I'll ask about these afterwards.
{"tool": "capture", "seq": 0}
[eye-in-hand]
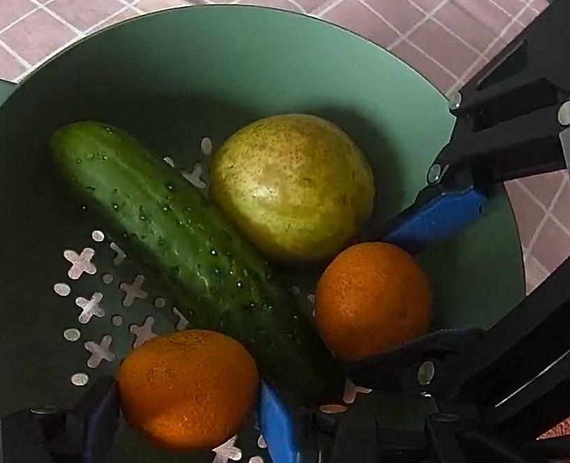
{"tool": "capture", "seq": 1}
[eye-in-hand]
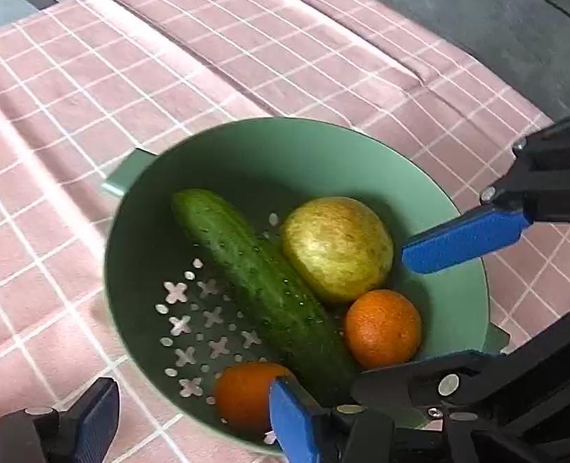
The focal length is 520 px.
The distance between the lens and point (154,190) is 27.4 cm.
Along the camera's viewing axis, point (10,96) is 40.2 cm out.
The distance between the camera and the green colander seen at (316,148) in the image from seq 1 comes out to 32.0 cm.
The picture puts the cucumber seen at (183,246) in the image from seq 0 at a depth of 18.6 cm.
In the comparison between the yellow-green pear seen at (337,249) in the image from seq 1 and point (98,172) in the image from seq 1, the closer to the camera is the yellow-green pear seen at (337,249) in the image from seq 1.
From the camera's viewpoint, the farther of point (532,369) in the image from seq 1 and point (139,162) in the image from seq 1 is point (139,162) in the image from seq 1.
